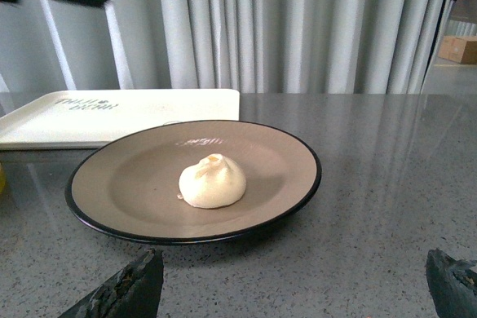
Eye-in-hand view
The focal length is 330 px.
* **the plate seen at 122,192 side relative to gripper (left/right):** left
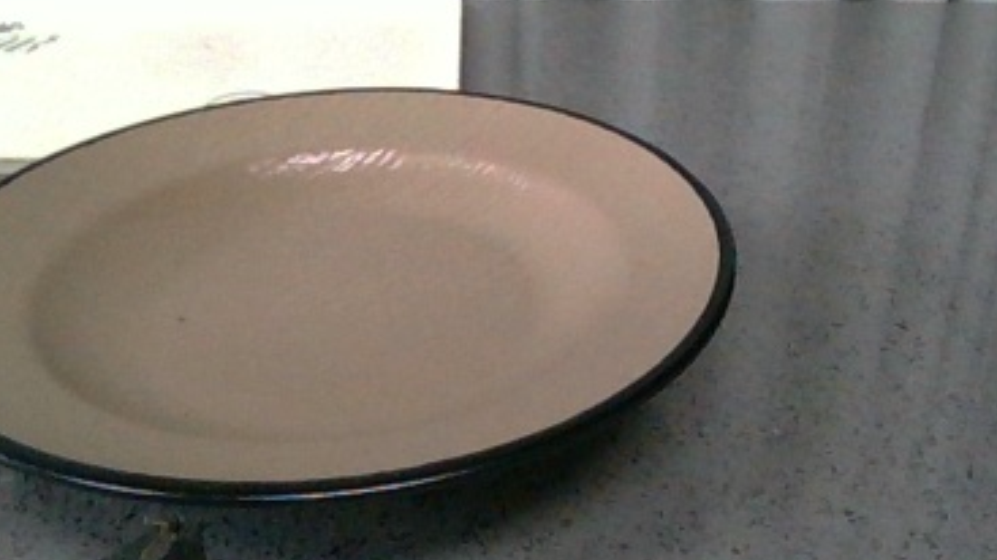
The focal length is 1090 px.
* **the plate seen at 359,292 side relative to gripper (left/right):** left
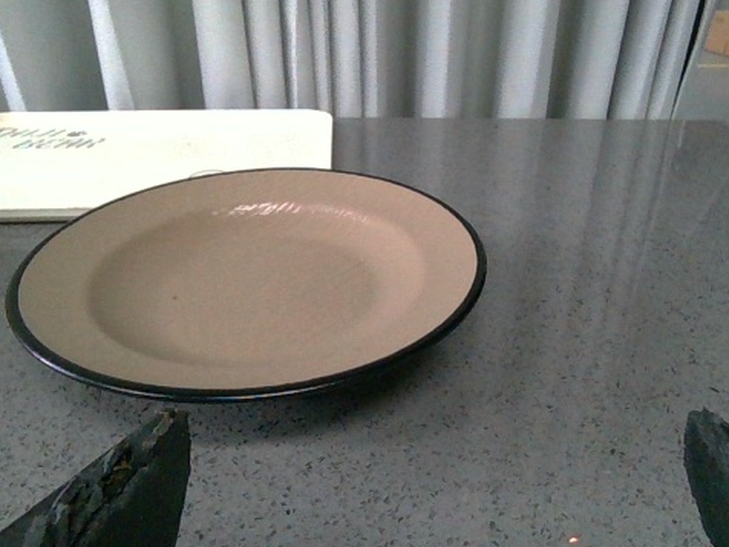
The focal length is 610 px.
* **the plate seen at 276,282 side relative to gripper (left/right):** left
